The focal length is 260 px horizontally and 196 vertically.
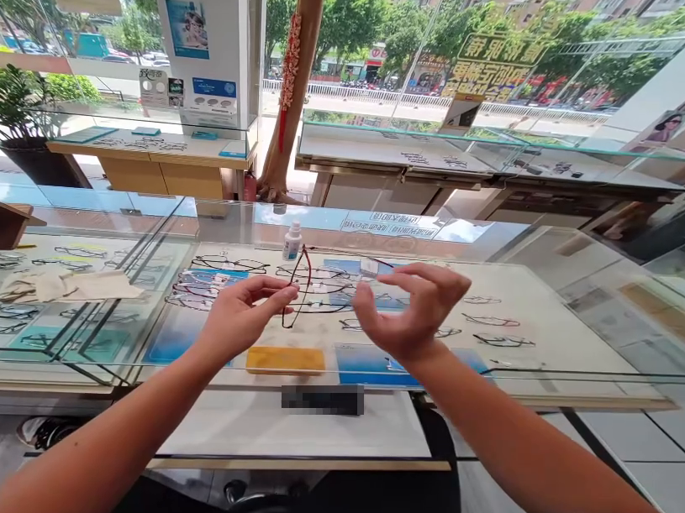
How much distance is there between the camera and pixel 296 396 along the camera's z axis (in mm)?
518

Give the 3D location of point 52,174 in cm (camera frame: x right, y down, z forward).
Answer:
(-221.1, -84.5, 158.3)

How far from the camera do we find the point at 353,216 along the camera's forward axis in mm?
3036

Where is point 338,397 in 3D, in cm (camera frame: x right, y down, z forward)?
(-1.1, 38.7, 54.6)

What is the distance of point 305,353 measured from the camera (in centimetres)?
54.8

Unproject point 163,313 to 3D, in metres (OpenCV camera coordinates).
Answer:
(-0.419, 0.180, 0.540)

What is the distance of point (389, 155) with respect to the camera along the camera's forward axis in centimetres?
212.0

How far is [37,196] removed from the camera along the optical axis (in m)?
2.62

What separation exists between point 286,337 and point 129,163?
1.94 metres

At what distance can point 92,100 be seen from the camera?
19.819 feet

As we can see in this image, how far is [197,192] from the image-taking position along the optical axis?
182.0cm

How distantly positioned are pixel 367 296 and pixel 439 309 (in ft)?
0.21

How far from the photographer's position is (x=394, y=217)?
3431 millimetres

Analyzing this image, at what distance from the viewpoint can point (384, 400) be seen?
59.7 cm

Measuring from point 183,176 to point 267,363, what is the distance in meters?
1.80

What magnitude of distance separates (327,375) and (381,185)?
79.79 inches
